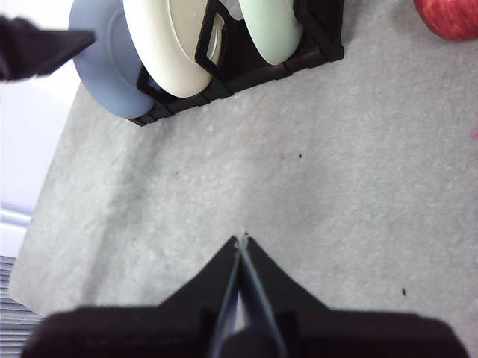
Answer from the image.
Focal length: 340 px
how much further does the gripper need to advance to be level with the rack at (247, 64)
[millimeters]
364 millimeters.
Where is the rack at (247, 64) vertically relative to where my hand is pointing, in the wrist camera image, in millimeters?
Up 51 millimeters.
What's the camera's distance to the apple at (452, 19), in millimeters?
259 millimeters.
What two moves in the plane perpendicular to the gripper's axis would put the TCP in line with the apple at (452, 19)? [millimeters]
Right 160 millimeters; up 93 millimeters.
